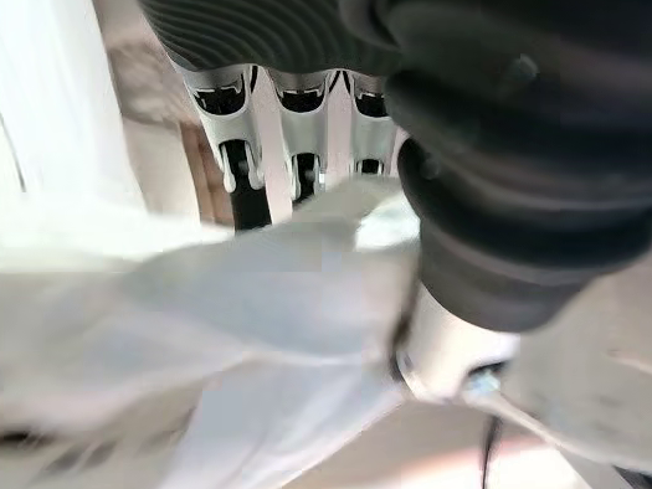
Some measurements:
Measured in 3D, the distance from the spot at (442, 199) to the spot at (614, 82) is 3 cm.
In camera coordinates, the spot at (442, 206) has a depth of 7 cm.
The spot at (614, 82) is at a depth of 5 cm.
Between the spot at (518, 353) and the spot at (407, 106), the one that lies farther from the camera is the spot at (518, 353).
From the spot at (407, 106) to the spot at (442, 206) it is 2 cm.
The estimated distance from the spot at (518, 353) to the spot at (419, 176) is 5 cm.
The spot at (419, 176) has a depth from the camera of 7 cm.
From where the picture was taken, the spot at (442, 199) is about 7 cm away.
